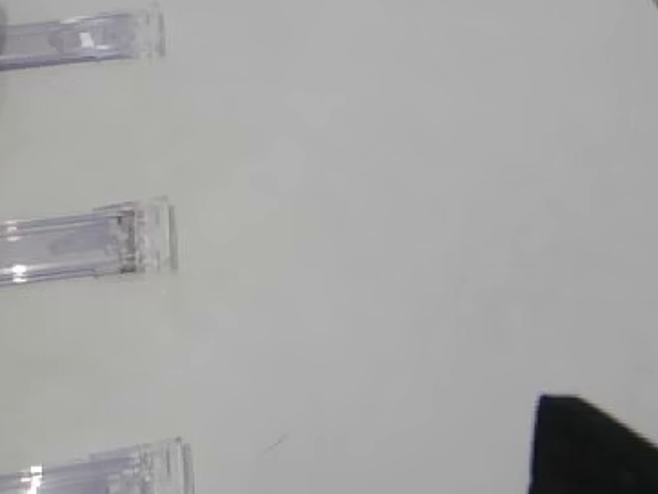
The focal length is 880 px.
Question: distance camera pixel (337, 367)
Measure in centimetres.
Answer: That's 34.8 centimetres.

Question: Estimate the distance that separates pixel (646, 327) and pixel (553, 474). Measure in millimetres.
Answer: About 273 millimetres apart.

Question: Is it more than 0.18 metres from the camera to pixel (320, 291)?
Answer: Yes

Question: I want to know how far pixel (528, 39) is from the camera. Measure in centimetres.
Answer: Pixel (528, 39) sits about 48.4 centimetres away.

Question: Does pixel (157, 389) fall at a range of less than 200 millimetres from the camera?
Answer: No

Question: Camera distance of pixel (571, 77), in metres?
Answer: Maybe 0.466 metres.

